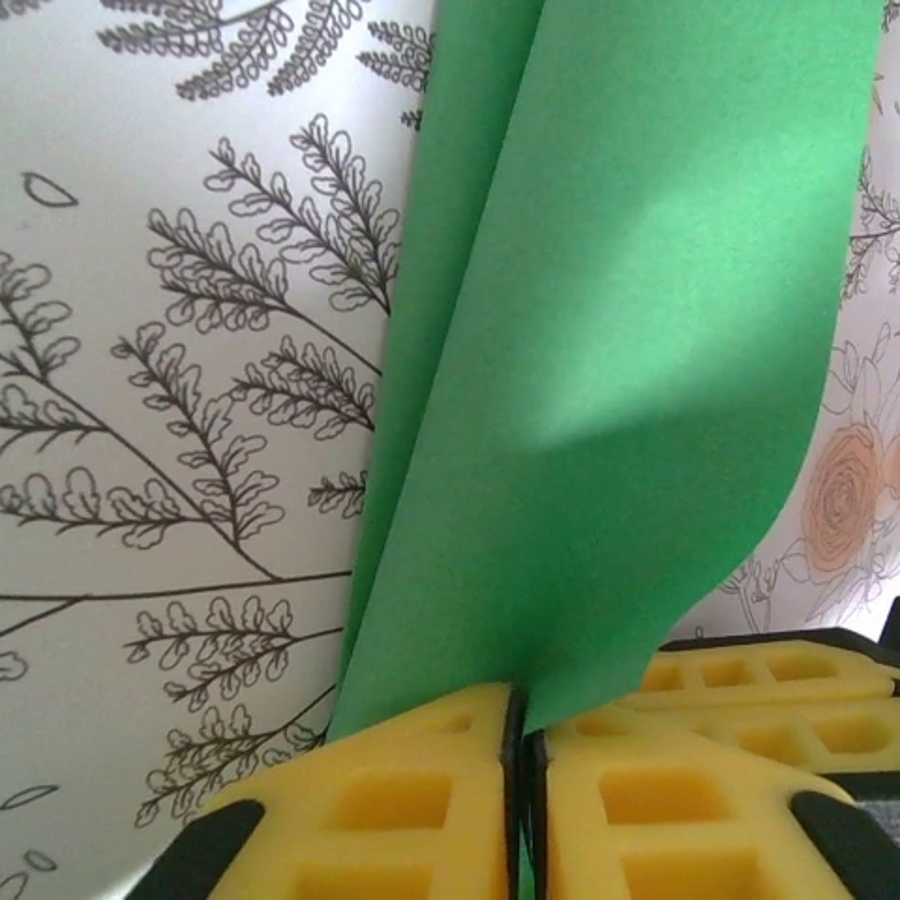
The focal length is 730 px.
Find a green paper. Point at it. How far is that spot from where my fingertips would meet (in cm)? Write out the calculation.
Where the fingertips would meet: pixel (528, 718), depth ~ 9.4 cm
Green paper: pixel (617, 420), depth ~ 8.1 cm
Ahead = object depth - fingertip depth = 8.1 - 9.4 = -1.3 cm
Right of the fingertips ~ 1.0 cm
Down from the fingertips ~ -3.8 cm
Straight-line distance = sqrt(ahead**2 + right**2 + down**2) = sqrt((-1.3)**2 + 1.0**2 + (-3.8)**2) = 4.1 cm
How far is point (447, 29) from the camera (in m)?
0.088
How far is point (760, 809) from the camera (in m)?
0.060
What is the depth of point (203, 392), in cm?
7.9
